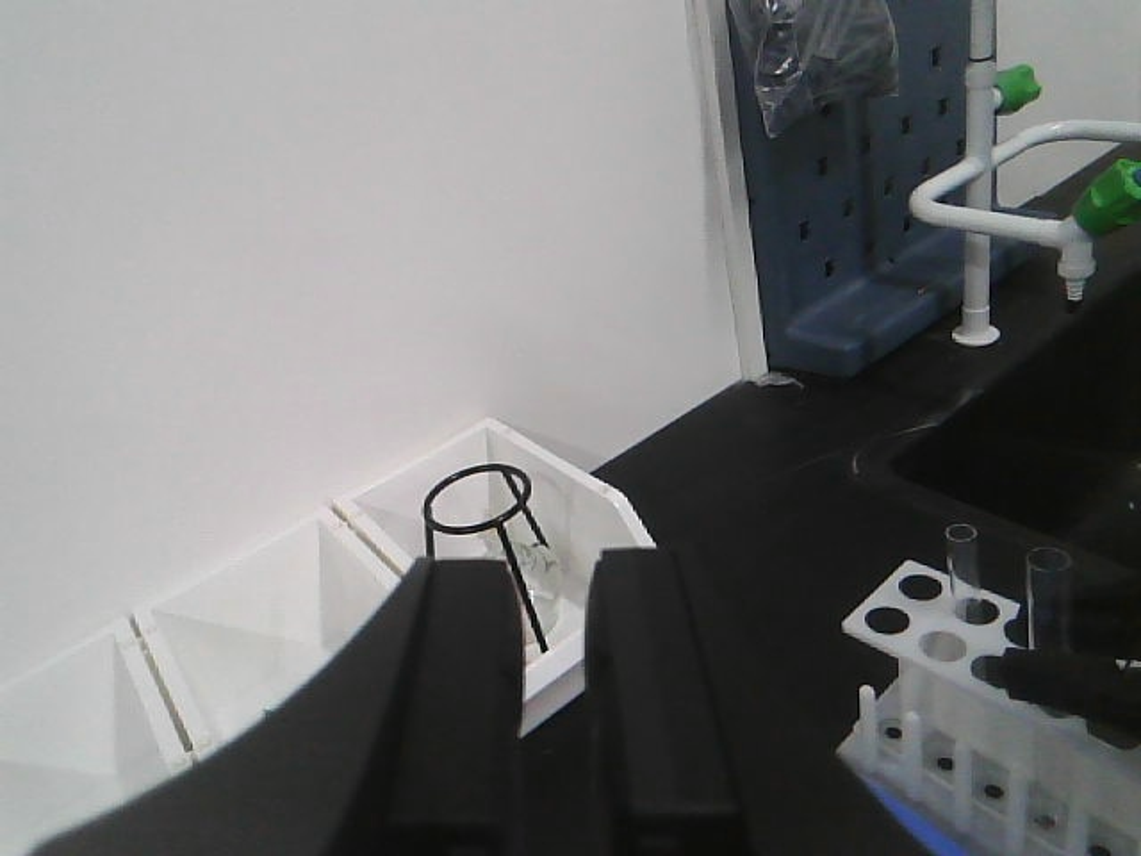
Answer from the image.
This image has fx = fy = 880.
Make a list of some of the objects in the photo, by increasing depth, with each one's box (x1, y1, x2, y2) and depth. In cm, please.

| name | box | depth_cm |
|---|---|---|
| glass test tube | [1025, 547, 1073, 651] | 40.0 |
| white test tube rack | [838, 562, 1141, 856] | 47.1 |
| glass test tube | [945, 523, 981, 621] | 47.4 |
| white plastic bin | [0, 619, 189, 856] | 62.9 |
| white plastic bin | [135, 510, 399, 756] | 67.3 |
| white lab faucet | [909, 0, 1141, 346] | 67.4 |
| white plastic bin | [335, 419, 653, 733] | 67.6 |
| clear plastic bag | [729, 0, 899, 137] | 75.9 |
| black sink | [891, 276, 1141, 571] | 95.2 |
| blue drying rack | [731, 0, 970, 376] | 98.3 |

